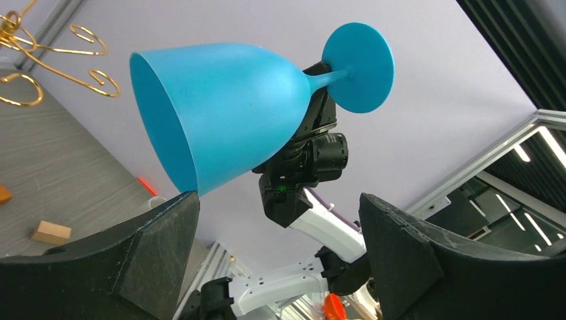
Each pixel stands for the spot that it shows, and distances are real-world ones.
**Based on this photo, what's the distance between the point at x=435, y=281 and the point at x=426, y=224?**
2.5 centimeters

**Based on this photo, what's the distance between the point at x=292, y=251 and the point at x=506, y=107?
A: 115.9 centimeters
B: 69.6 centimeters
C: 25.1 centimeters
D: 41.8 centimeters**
B

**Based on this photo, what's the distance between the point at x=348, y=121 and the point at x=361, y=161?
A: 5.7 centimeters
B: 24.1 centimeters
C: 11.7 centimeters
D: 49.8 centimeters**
C

